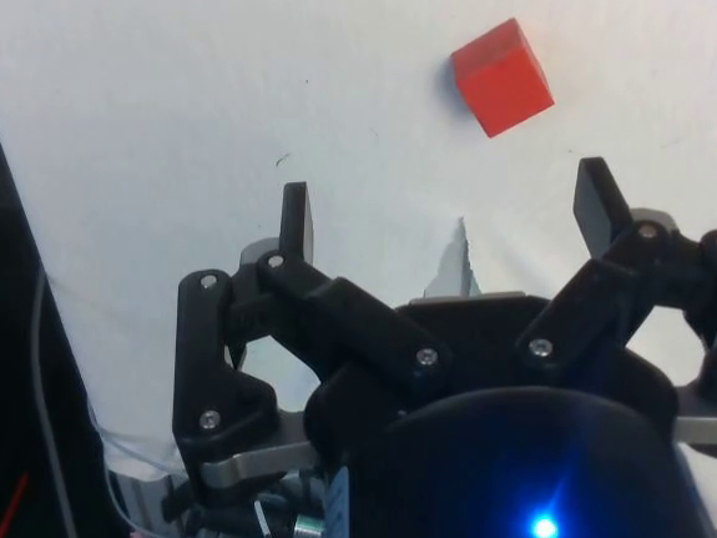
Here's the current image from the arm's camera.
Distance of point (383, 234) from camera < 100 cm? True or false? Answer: True.
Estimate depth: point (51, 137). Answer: Estimated at 60.9 cm.
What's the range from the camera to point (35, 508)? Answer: 105.3 cm, roughly.
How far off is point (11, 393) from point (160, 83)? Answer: They're about 83.3 cm apart.
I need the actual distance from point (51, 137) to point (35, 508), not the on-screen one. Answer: It comes to 65.8 cm.
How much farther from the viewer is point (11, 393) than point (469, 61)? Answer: Point (11, 393) sits 69.7 cm further back.
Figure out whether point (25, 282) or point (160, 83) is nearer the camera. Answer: The nearer one is point (160, 83).
